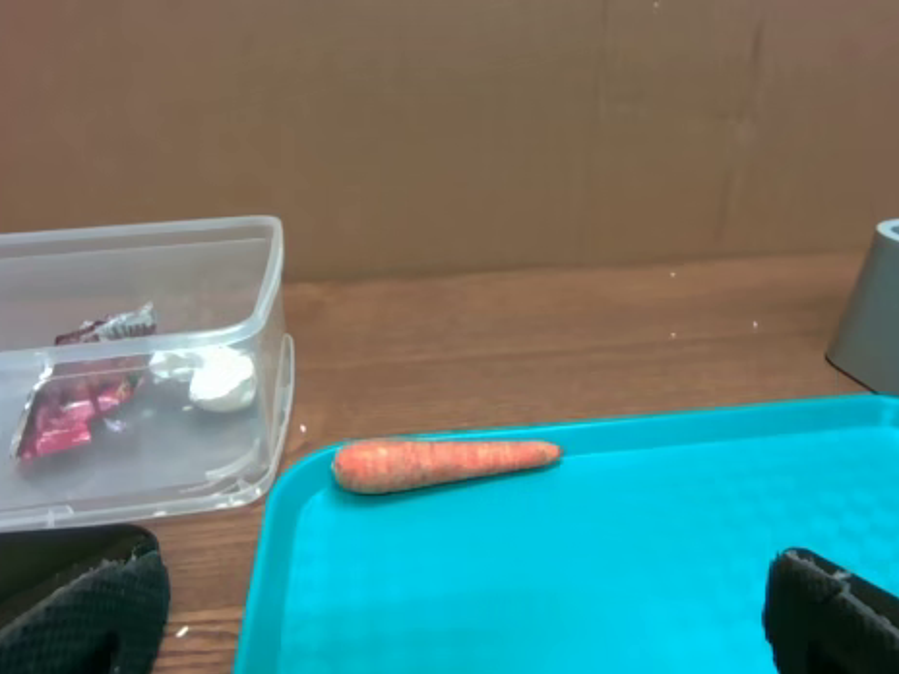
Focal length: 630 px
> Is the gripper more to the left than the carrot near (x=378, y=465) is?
nope
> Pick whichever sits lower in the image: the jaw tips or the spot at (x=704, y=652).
the spot at (x=704, y=652)
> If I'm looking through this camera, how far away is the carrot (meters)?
0.333
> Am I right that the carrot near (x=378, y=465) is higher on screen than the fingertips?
yep
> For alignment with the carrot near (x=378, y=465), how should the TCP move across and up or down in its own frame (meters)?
left by 0.048, down by 0.129
